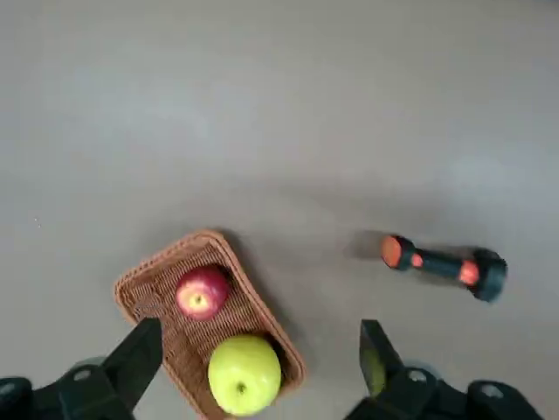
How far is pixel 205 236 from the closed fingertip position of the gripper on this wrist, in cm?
35.1

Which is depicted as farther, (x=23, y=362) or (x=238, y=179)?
(x=23, y=362)

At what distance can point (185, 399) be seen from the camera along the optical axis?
599 millimetres

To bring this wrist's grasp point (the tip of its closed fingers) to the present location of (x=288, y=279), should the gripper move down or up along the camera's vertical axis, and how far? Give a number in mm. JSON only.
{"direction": "down", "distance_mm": 57}

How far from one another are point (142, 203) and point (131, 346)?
46.5 centimetres

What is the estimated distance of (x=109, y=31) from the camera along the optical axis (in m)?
0.503

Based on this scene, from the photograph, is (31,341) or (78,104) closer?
(78,104)

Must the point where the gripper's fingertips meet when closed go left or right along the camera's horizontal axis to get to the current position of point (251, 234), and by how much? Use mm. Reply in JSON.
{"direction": "left", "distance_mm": 40}

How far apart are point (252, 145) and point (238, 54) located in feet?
0.449

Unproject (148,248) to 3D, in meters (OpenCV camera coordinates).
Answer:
(-0.218, 0.054, 0.556)

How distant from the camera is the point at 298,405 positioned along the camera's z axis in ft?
1.988

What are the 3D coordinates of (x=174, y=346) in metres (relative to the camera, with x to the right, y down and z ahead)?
(-0.175, 0.215, 0.554)

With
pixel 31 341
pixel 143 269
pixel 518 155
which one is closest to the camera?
pixel 143 269

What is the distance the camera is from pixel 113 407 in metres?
0.076

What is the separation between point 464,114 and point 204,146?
40.8 centimetres

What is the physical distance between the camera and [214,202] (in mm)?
545

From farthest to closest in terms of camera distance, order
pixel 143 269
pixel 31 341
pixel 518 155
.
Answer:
pixel 31 341, pixel 518 155, pixel 143 269

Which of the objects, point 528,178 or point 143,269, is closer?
point 143,269

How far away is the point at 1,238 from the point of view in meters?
0.551

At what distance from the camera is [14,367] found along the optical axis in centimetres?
58.9

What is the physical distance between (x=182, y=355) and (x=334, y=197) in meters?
0.362

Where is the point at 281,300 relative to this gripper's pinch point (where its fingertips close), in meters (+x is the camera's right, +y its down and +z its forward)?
(0.009, 0.094, 0.417)

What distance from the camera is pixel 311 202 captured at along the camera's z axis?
1.791 ft

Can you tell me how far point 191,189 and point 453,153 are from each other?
420 mm

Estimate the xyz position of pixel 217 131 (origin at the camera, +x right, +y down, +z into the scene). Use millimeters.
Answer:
(-99, -129, 527)

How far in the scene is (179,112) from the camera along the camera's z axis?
522 mm

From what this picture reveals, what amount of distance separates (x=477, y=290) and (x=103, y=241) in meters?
0.585
